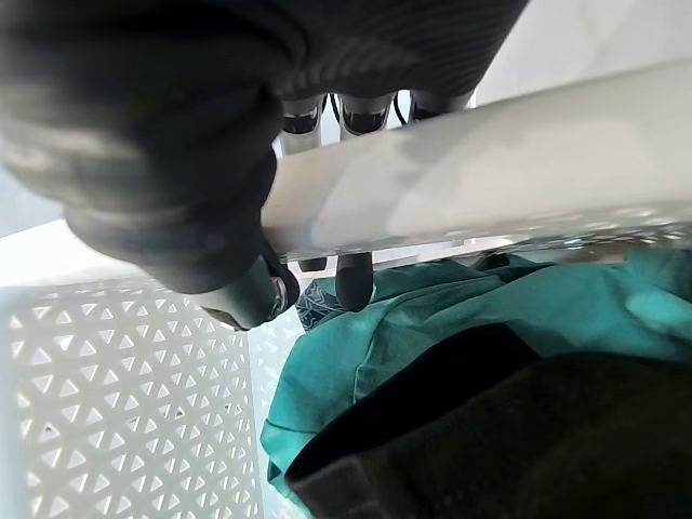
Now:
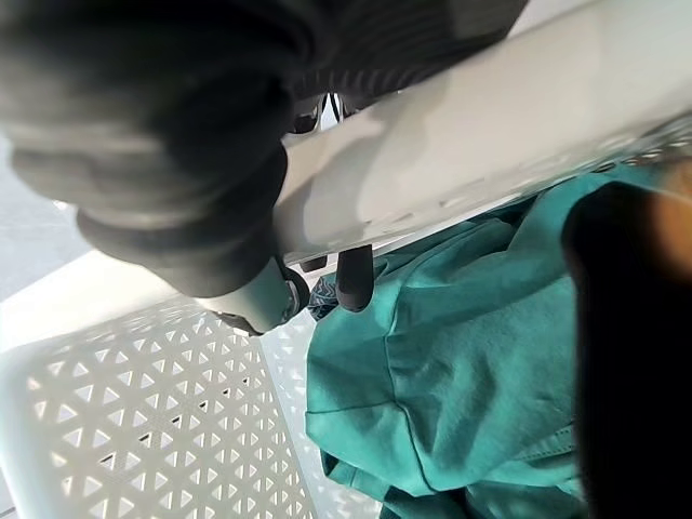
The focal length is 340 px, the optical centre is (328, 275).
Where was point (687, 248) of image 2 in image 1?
out of view
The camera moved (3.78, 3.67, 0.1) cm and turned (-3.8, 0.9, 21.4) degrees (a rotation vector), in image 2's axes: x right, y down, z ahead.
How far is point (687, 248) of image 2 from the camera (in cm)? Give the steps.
Same point in image 1: out of view, so can't triangulate
Estimated depth ≈ 10.3 cm
